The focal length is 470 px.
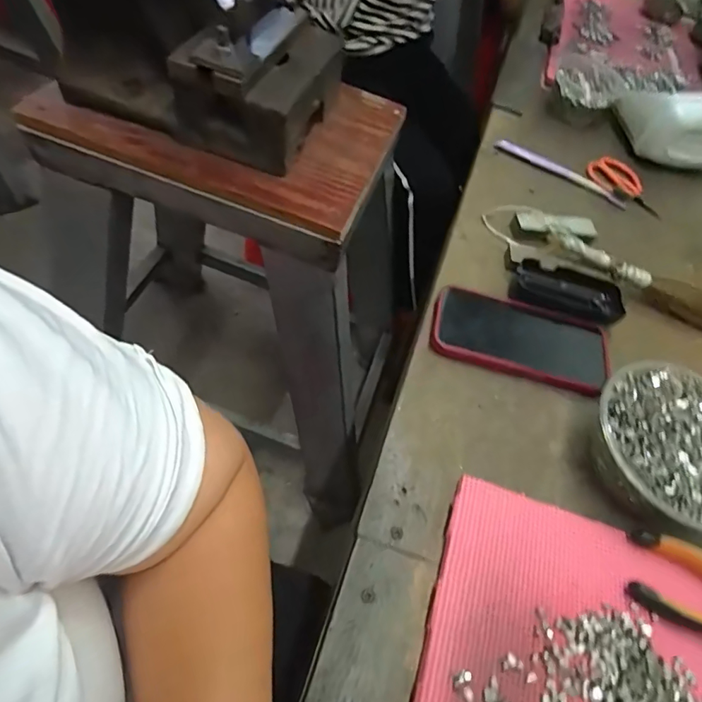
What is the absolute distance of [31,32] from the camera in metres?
1.429

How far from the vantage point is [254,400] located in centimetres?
115.4

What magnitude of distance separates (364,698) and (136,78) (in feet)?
2.170

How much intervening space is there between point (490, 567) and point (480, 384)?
0.156m

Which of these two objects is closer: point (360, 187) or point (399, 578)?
point (399, 578)

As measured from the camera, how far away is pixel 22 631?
169mm

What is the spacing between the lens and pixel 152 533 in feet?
0.728

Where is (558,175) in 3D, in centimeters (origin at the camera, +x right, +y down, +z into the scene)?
(27.3, -22.8, 61.5)

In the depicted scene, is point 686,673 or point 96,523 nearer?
point 96,523

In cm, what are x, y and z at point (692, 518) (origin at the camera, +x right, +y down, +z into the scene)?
(23.1, 11.4, 30.2)

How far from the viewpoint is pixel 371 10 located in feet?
2.807

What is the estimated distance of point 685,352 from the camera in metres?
0.475

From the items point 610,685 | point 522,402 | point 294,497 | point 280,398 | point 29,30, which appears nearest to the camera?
point 610,685

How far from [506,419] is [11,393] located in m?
0.341

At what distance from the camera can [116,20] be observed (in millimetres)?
603

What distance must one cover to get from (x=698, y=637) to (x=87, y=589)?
0.378 metres

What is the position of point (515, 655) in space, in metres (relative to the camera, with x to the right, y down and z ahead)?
(0.102, 0.188, 0.277)

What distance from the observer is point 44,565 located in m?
0.173

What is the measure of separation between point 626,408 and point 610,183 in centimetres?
39.2

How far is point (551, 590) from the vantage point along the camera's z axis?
0.992ft

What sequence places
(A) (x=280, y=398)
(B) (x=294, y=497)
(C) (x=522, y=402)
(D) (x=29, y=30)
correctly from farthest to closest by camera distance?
(D) (x=29, y=30) → (A) (x=280, y=398) → (B) (x=294, y=497) → (C) (x=522, y=402)

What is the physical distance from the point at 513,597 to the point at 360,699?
0.374 ft

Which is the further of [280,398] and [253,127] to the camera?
[280,398]
